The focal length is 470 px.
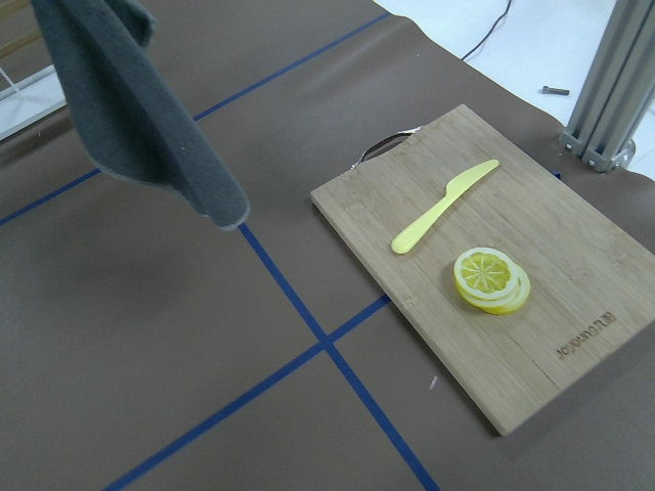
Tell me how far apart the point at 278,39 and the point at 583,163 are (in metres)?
0.498

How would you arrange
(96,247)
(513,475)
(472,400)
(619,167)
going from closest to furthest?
1. (513,475)
2. (472,400)
3. (619,167)
4. (96,247)

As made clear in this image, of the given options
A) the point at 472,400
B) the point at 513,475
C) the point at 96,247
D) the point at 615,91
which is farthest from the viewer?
the point at 96,247

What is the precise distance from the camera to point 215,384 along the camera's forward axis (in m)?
0.474

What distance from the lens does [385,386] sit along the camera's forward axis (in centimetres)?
45.3

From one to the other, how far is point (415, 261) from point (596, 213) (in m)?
0.202

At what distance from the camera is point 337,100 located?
2.212 feet

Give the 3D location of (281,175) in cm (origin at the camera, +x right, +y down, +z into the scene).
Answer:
(-6.1, -8.9, 61.2)

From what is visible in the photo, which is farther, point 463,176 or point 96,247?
point 96,247

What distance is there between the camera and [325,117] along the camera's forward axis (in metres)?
0.659

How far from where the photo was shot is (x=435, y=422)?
43.0 cm

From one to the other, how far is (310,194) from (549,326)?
29.7 centimetres

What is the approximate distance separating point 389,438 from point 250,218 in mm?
299

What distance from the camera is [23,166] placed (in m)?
0.682

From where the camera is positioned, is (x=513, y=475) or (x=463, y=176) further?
(x=463, y=176)

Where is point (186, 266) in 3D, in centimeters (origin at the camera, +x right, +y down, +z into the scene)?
(-16.6, 2.6, 55.4)

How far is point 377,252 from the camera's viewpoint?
51.6 centimetres

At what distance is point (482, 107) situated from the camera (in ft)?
2.072

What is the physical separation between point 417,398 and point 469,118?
1.177 feet

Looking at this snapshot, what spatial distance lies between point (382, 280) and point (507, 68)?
0.538 metres

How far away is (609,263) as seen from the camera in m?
0.475

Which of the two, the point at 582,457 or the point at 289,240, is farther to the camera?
the point at 289,240

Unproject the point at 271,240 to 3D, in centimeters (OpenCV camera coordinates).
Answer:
(-6.7, -0.4, 55.9)
